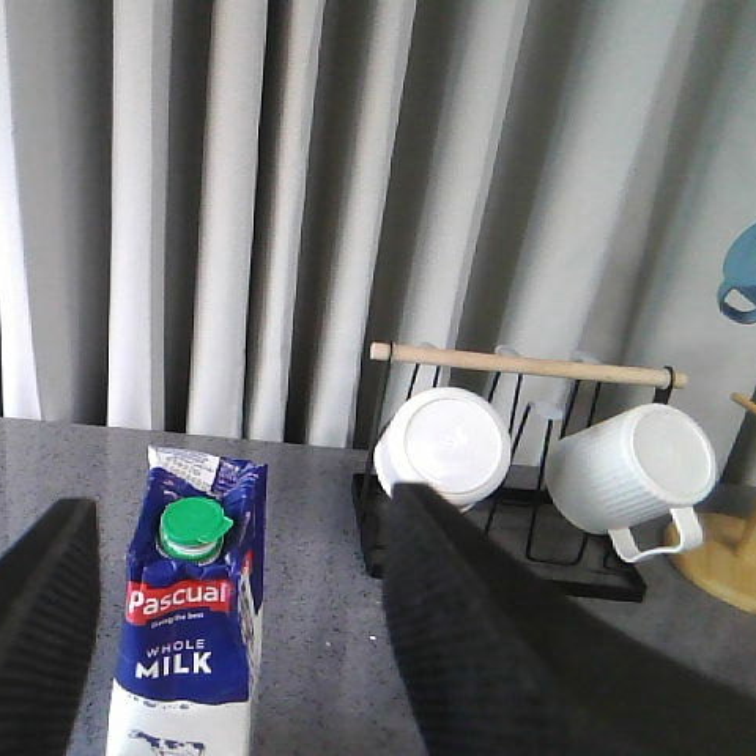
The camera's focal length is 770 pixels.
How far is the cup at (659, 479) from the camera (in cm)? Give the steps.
Actual size ≈ 11.5 cm
Edges: (567, 518), (714, 457)
Size in pixels = √((714 - 567)² + (518 - 457)²) = 159 px
Depth = focal length · actual size / size in pixels = 770 · 11.5 / 159 = 55.7 cm
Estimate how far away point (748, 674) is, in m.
0.569
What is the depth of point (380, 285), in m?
0.754
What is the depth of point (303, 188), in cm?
69.6
